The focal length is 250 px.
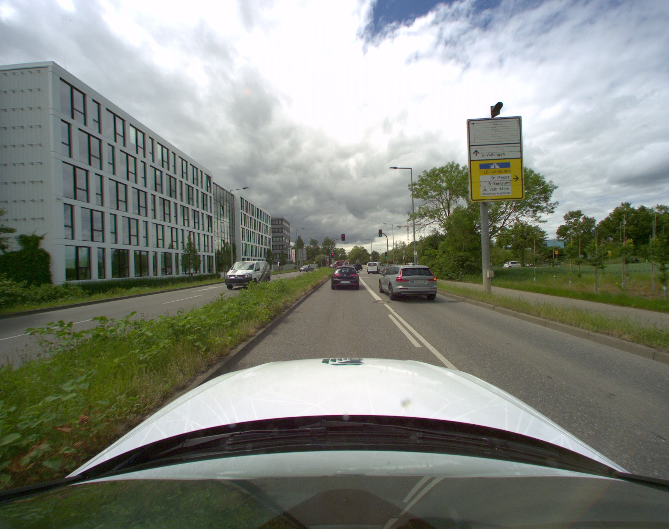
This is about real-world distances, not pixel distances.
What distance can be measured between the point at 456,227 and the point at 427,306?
55.7ft

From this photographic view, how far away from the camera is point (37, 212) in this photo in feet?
67.6

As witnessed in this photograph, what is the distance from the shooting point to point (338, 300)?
417 inches

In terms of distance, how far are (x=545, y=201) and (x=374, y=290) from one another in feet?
77.6

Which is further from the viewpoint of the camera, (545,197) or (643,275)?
(545,197)

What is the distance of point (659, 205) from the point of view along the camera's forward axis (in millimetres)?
48439

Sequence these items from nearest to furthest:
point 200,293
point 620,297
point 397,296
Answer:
point 397,296 < point 620,297 < point 200,293

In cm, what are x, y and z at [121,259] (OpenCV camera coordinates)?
(-2701, -39, 3111)

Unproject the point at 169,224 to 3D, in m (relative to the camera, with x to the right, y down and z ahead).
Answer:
(-22.90, -5.16, 33.80)

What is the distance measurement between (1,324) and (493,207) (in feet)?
95.5

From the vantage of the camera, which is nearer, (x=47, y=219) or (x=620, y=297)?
(x=620, y=297)

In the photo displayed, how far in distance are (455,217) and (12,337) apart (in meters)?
25.5

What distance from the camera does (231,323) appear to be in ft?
16.3

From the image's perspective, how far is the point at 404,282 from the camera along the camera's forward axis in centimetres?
951

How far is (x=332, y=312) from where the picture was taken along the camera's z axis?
7.87 m

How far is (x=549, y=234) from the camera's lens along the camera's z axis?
4089cm

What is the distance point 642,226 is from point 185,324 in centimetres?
6603

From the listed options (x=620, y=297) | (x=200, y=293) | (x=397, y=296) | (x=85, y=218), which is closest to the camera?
(x=397, y=296)

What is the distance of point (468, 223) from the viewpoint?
2289 cm

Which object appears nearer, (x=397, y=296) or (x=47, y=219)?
(x=397, y=296)

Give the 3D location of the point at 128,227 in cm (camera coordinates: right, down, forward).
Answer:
(-2315, -381, 2750)

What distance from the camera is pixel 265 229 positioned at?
75915mm

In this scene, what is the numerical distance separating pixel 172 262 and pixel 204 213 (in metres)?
11.8
